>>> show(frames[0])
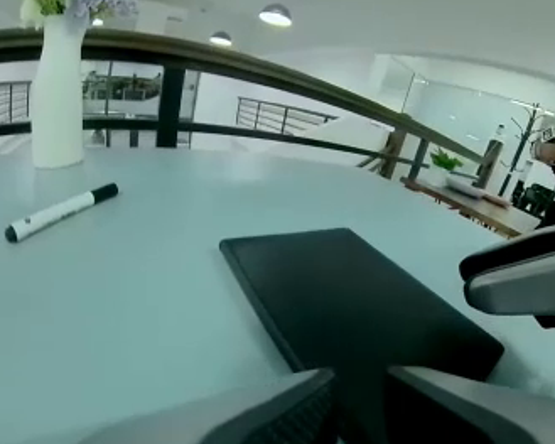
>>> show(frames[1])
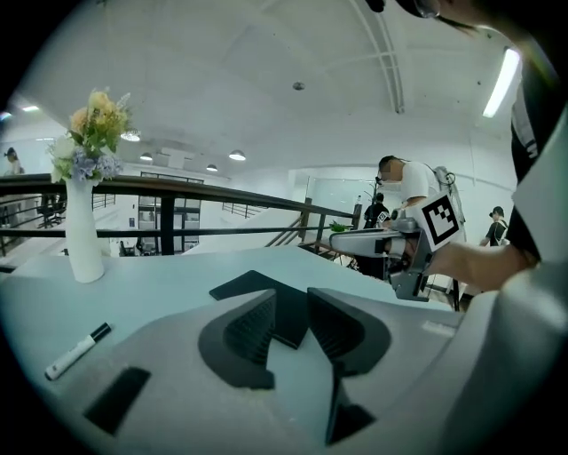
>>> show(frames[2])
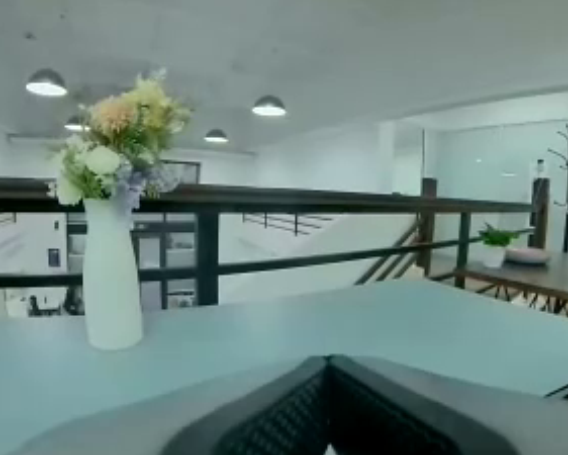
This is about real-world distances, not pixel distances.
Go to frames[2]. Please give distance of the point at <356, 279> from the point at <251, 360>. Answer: 8.8 feet.
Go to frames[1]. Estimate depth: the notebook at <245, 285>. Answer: 1.1 feet.
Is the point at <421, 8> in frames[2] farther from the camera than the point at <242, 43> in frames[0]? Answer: Nope.
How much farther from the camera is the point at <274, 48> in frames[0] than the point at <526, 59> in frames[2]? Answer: 9.4 feet.
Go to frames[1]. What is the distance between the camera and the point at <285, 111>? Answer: 9.2 feet.
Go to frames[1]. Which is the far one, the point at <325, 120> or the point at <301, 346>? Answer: The point at <325, 120>.
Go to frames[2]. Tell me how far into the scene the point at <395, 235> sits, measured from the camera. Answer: 10.7 feet.
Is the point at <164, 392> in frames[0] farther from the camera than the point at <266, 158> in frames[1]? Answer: Nope.
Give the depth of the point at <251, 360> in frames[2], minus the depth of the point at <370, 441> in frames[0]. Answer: 1.2 feet.
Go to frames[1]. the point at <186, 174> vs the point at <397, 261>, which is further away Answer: The point at <186, 174>.
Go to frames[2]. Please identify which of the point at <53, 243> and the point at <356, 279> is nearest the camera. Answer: The point at <356, 279>.
